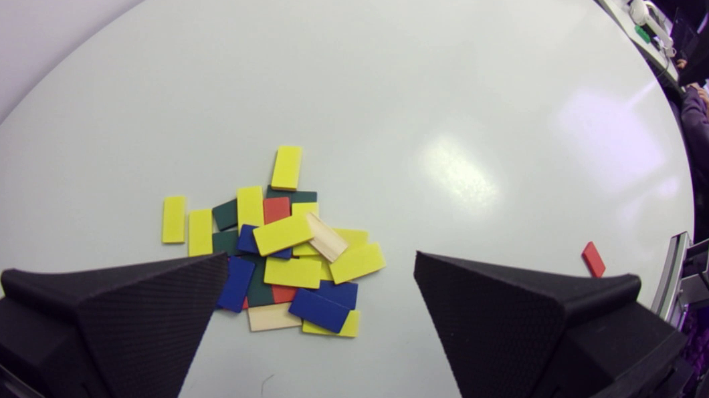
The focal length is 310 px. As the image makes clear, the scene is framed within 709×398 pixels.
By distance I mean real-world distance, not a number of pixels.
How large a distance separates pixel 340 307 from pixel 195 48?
0.328 m

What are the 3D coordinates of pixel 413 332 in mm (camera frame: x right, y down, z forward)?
(49, 107, 225)

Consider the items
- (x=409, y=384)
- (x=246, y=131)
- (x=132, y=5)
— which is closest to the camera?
(x=409, y=384)

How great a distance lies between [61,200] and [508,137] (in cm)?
50.2

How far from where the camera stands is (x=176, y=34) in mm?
305

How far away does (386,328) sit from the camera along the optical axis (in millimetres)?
224

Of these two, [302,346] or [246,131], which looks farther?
[246,131]

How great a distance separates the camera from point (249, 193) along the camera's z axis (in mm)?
236

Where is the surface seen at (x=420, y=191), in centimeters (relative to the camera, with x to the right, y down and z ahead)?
(5.8, -0.6, 26.4)

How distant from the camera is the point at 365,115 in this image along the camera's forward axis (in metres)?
0.284

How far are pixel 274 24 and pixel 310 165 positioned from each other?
7.87 inches

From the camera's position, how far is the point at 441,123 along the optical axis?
0.290 metres

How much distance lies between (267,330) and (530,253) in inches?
9.65

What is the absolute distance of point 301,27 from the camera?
0.318 m

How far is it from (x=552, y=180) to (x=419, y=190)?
164mm

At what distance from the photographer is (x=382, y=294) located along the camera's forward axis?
23.3 cm

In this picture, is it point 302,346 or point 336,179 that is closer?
point 302,346

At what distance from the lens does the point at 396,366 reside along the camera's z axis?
21.5cm

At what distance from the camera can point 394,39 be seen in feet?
1.061

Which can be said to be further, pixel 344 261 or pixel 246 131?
pixel 246 131

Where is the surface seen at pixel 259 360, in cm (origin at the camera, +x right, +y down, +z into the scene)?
(-7.0, 12.8, 20.6)

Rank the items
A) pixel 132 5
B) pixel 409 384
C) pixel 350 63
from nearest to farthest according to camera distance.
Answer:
pixel 409 384
pixel 350 63
pixel 132 5

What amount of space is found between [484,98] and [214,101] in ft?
0.961
